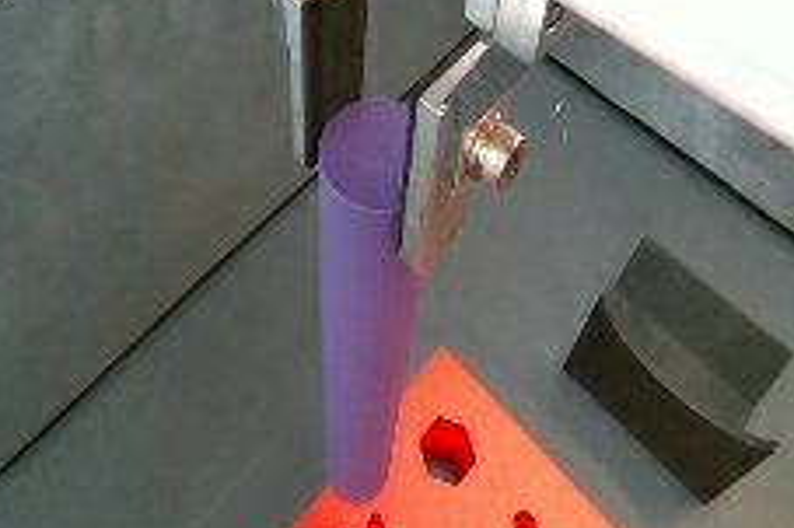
Operator: the purple rod at 369,298 how wide
Measure in cm.
Robot: About 2.9 cm
Operator: How much does the purple rod at 369,298 measure along its longest side, in cm?
Robot: About 15.3 cm
Operator: Estimate depth: the purple rod at 369,298. Measure in cm.
Robot: About 16.8 cm
